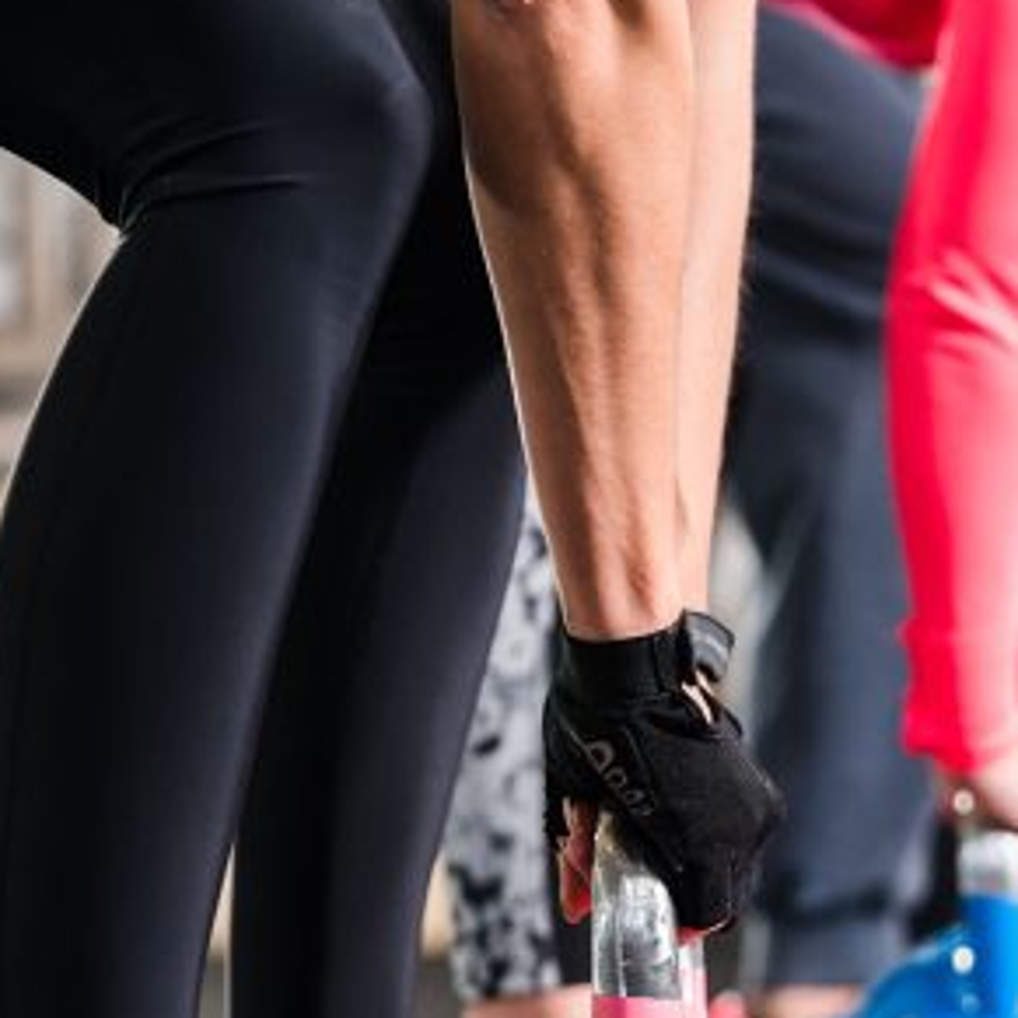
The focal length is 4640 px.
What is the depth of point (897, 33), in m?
2.898
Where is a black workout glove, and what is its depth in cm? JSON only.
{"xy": [662, 760], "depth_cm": 183.7}
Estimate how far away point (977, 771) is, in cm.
251.6
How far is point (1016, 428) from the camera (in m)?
2.558
